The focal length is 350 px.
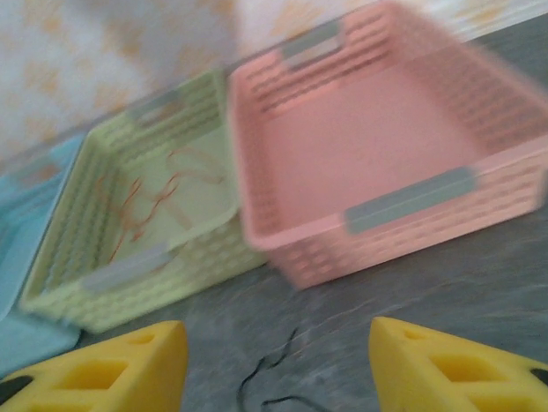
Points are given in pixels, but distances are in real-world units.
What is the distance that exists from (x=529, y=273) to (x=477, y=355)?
204mm

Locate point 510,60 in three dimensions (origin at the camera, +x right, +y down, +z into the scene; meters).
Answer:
(0.259, -0.159, 0.371)

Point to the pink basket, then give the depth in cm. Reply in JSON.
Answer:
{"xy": [412, 236], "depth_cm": 24.8}

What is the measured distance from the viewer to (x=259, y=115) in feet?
1.497

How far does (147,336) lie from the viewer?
3.18 inches

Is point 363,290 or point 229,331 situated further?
point 229,331

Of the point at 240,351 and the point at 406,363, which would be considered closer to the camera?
the point at 406,363

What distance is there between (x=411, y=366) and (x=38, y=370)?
0.241ft

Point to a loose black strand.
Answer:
(249, 377)

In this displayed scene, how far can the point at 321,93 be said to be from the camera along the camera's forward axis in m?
0.451

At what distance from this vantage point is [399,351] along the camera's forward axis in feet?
0.239

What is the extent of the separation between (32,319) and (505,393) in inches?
13.94

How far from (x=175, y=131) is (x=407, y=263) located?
0.373 meters

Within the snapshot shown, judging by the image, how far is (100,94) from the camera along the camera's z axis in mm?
495

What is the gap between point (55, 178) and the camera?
20.20 inches

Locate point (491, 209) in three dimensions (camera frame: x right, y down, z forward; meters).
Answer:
(0.152, 0.002, 0.239)

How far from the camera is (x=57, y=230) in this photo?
0.355 m

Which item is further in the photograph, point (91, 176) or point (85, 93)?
point (85, 93)

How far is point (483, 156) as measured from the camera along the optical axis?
29.6cm
